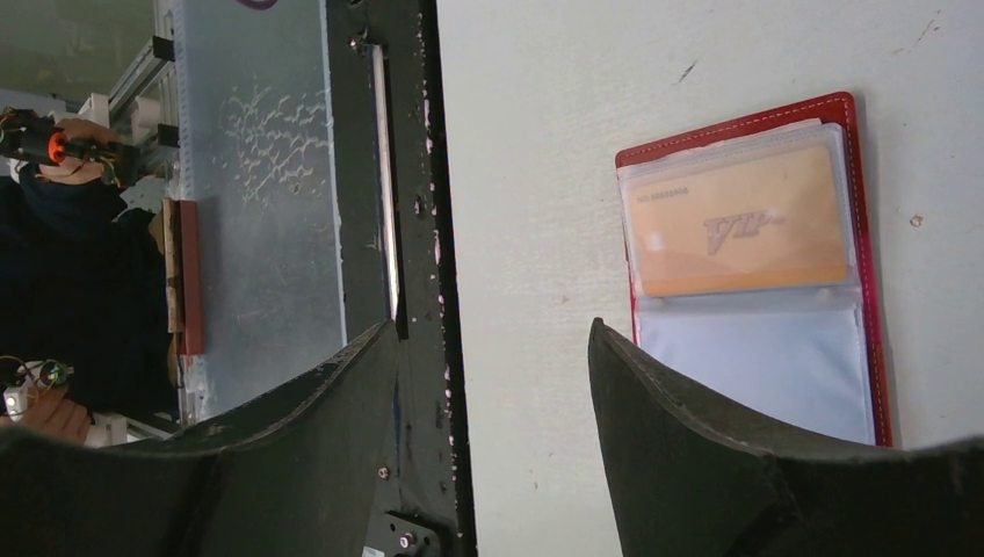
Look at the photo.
**Which border of the image, right or left, is nearer to the gold card at pixel (732, 225)?**
Right.

**Taking max over x of the image's centre point and the gold card at pixel (732, 225), which would be picked, the centre or the object?**
The object.

